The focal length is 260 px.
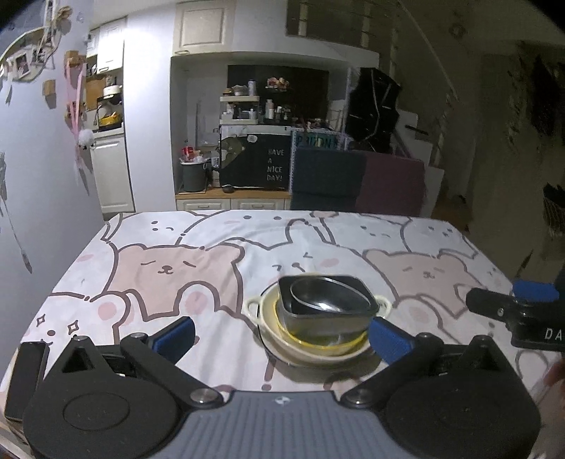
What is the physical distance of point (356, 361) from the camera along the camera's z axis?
1.258 feet

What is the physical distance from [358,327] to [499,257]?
3042 mm

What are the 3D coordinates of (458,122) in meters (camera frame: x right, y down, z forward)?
(2.129, -1.627, 2.334)

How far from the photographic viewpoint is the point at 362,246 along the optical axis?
684mm

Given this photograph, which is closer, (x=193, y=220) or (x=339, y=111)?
(x=193, y=220)

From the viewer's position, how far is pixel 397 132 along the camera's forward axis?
6.732 ft

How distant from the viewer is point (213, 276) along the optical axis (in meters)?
0.538

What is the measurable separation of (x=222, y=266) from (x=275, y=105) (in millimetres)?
1981

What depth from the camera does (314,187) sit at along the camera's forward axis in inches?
56.31

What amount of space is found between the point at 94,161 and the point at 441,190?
3.975m

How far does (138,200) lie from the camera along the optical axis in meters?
2.205

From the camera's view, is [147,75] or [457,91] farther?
[457,91]

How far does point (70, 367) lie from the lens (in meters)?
0.067

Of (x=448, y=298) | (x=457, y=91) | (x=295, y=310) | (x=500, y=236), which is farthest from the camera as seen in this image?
(x=500, y=236)

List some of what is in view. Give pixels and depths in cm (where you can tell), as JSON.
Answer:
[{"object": "cream two-handled bowl", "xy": [253, 305]}, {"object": "dark square metal dish", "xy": [328, 319], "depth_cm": 33.4}, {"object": "maroon chair", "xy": [392, 183], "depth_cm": 212.9}, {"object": "bear-print tablecloth", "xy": [183, 268], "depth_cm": 55.6}, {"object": "dark blue chair", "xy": [328, 176], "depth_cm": 138.9}, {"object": "dark phone", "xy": [24, 377]}]

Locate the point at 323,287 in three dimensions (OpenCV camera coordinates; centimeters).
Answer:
(6.6, 4.6, 40.7)

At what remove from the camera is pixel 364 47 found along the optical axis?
1.614 m

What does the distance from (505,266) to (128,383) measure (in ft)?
10.748
